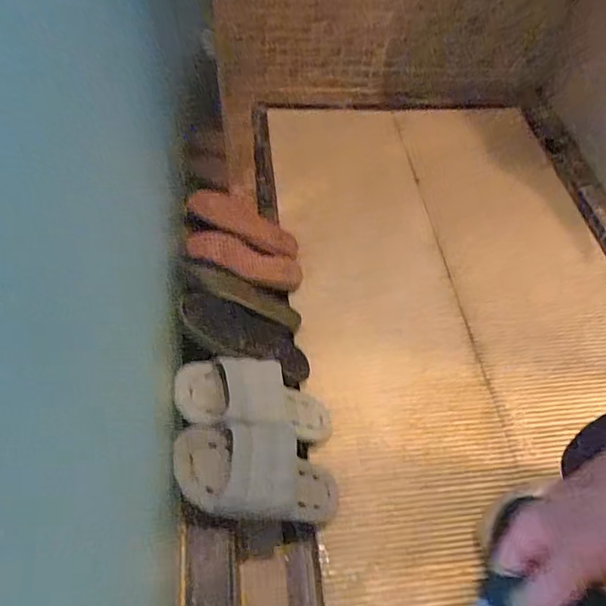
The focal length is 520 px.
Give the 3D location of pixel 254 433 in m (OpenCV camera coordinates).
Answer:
(-0.063, 0.168, 0.668)

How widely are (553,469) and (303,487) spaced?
409mm

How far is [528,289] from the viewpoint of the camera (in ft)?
3.54

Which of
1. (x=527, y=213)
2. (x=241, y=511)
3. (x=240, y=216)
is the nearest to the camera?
(x=241, y=511)

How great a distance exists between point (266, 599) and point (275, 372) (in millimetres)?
302

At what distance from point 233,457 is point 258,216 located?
0.53 m

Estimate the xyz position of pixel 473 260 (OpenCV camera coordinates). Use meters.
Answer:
(0.370, -0.091, 1.118)

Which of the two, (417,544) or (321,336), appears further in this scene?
(321,336)

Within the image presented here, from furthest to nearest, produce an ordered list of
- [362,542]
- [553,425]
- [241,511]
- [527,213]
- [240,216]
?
[527,213] → [240,216] → [553,425] → [362,542] → [241,511]

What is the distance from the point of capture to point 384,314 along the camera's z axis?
1.00 metres

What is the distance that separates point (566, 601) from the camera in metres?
0.32

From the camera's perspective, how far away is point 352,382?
886 mm

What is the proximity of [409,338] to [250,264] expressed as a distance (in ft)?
1.07

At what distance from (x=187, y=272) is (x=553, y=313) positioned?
730 mm

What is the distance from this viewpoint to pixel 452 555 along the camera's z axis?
0.72 meters

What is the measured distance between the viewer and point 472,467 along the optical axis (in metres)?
0.81

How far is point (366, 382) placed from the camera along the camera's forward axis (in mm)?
891

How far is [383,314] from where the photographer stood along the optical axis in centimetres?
99.9

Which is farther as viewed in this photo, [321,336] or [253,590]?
[321,336]

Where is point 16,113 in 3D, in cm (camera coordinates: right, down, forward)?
(-35.9, -23.7, 67.1)

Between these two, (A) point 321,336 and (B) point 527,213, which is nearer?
(A) point 321,336

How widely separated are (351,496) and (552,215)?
831 mm

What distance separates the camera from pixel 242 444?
2.156 feet
